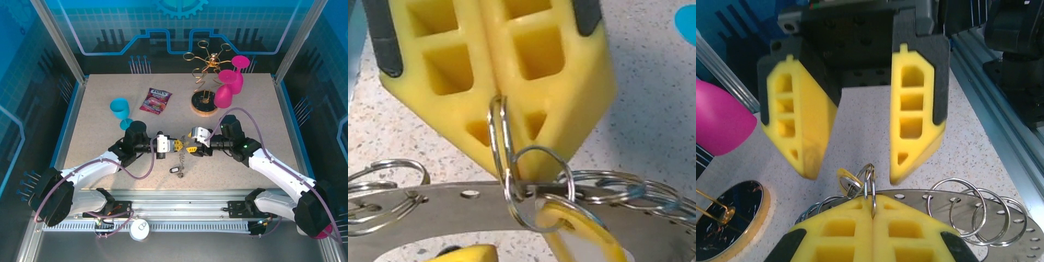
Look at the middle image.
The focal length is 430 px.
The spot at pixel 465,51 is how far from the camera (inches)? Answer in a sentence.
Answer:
The spot at pixel 465,51 is at a depth of 3.8 in.
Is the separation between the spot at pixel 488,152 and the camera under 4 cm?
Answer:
no
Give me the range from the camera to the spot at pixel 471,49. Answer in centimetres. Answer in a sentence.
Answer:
The spot at pixel 471,49 has a depth from the camera of 9.4 cm.
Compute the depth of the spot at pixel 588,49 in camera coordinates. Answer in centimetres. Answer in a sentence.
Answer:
The spot at pixel 588,49 has a depth from the camera of 8.9 cm.
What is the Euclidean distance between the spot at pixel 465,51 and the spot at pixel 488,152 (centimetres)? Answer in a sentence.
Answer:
The distance separating the spot at pixel 465,51 and the spot at pixel 488,152 is roughly 2.2 cm.
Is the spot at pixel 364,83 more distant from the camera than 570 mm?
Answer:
no
